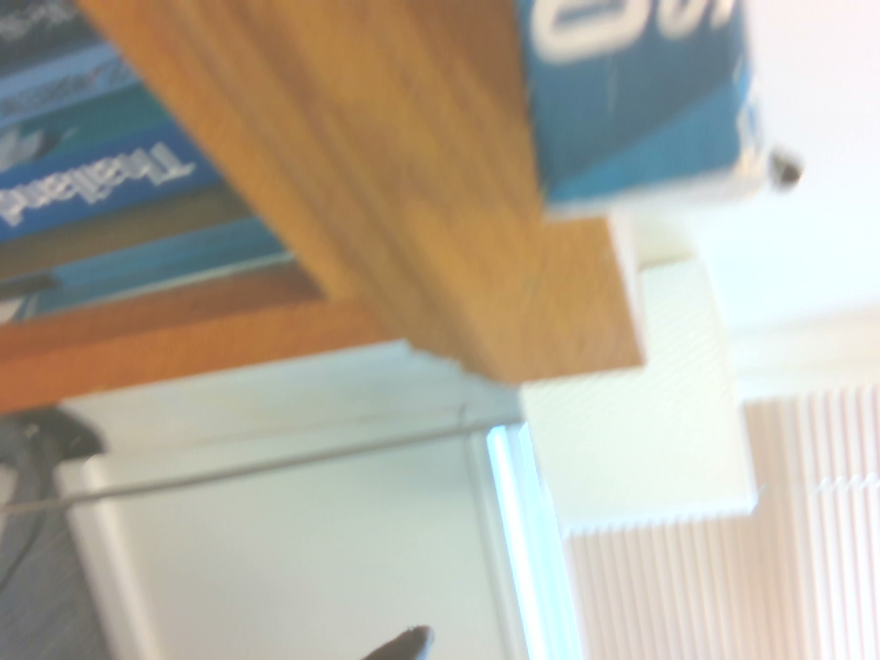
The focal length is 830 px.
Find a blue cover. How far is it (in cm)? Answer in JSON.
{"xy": [154, 164], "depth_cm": 29.6}
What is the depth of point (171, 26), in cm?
19.4
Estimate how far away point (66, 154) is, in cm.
29.6
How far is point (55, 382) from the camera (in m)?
0.326
